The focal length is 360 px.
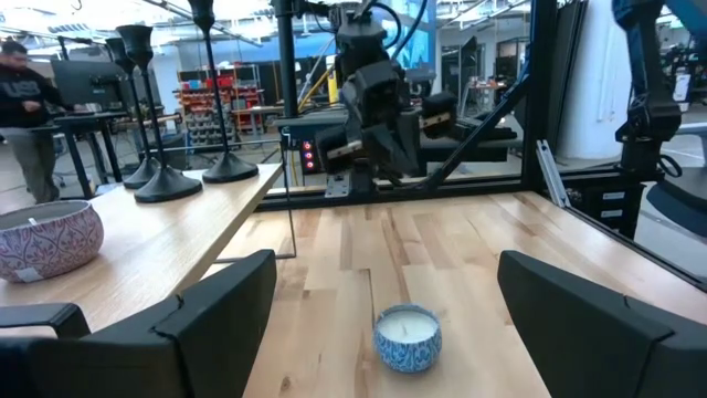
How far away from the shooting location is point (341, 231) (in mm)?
631

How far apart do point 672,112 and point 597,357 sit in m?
0.916

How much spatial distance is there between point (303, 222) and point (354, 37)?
13.99 inches

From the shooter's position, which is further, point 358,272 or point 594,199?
point 594,199

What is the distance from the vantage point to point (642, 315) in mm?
65

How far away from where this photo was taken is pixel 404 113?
0.455 m

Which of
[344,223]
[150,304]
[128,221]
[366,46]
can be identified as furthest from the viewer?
[344,223]

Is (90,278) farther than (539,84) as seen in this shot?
No

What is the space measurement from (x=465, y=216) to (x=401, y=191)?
6.04 inches

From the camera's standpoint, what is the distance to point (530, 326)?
0.090 metres

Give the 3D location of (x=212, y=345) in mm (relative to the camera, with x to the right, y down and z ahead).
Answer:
(-28, 28, 69)

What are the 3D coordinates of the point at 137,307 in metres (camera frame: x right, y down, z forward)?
(-0.124, 0.060, 0.200)

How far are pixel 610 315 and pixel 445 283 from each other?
408 millimetres

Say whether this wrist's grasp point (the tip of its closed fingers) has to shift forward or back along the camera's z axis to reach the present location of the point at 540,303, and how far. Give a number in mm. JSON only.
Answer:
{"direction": "back", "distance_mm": 24}

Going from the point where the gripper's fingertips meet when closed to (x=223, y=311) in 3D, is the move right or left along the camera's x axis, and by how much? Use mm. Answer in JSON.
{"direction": "left", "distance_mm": 37}

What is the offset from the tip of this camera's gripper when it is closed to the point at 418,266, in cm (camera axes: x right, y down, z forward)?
(7.6, 7.3, 39.3)

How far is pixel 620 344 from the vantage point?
0.064 m

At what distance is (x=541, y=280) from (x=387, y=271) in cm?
41.7

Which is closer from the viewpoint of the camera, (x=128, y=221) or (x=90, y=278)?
(x=90, y=278)

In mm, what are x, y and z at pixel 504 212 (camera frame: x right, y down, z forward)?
(278, 21, 672)

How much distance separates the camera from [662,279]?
43.2cm

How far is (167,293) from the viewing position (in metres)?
0.211

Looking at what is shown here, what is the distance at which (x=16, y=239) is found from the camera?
0.213 metres

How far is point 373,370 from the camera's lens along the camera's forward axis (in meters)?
0.332

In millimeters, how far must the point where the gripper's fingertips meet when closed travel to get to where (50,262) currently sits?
239

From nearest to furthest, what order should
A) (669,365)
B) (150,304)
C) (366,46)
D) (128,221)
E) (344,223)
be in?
(669,365), (150,304), (128,221), (366,46), (344,223)

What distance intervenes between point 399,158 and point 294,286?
21.6cm
